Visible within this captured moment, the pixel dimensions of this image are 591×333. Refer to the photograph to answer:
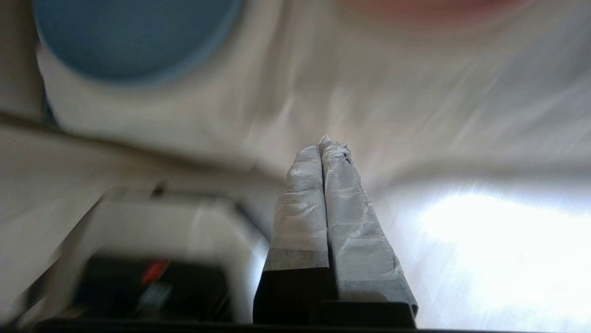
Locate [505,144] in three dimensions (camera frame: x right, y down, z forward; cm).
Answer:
(21.1, -2.4, 29.8)

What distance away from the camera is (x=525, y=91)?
234 millimetres

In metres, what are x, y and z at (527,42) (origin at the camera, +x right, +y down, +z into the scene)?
(0.173, -0.094, 0.220)

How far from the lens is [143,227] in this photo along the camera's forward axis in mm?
516

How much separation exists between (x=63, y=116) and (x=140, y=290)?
34.1 cm

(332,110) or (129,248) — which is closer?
(332,110)

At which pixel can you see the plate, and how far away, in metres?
(135, 37), 0.281 metres

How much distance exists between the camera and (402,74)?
0.237 m

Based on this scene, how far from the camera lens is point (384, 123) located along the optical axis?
0.275 m

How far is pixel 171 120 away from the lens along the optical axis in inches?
11.20

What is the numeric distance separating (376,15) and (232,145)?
18.5cm

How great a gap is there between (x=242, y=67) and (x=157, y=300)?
44.1cm

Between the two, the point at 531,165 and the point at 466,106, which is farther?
the point at 531,165

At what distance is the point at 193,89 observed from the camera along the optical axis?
26.4 centimetres

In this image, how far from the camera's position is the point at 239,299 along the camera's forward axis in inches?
18.95

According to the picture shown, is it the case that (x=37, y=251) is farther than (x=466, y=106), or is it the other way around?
(x=37, y=251)

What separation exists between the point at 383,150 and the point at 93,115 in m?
0.298

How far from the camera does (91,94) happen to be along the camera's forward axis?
276 mm
